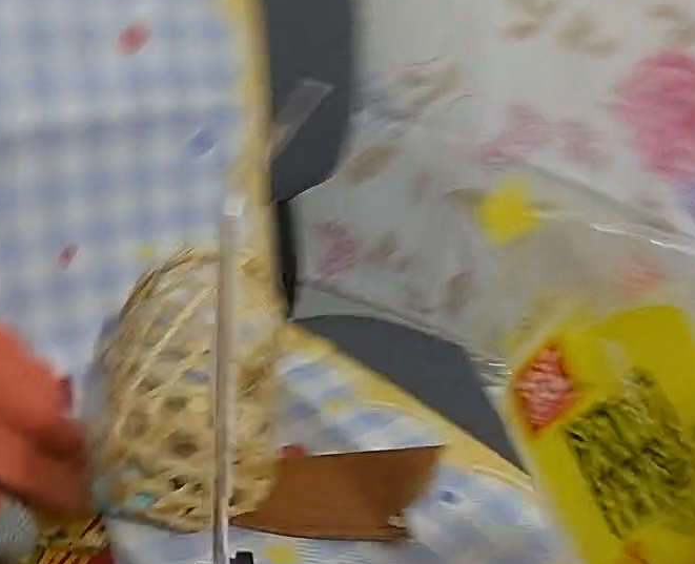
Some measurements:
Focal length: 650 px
What's the z-distance of the woven basket from the camera?

22.6 cm.

which is nearer, the spot at pixel (366, 217) or the bag seen at (655, 484)

The bag seen at (655, 484).

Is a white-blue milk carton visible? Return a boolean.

False

